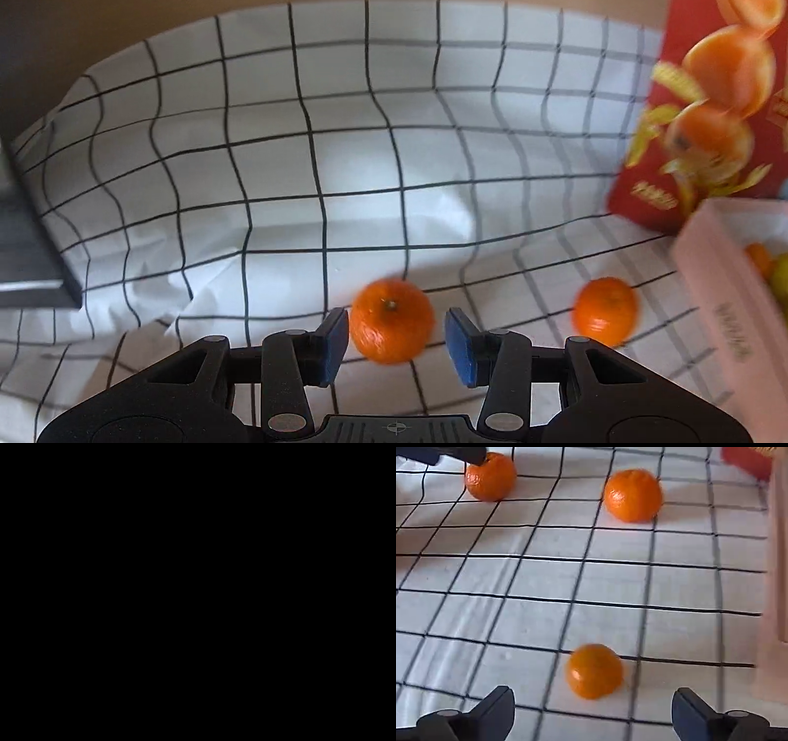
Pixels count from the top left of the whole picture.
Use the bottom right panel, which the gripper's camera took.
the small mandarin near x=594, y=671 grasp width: 30 millimetres.
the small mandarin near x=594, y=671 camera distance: 195 millimetres.
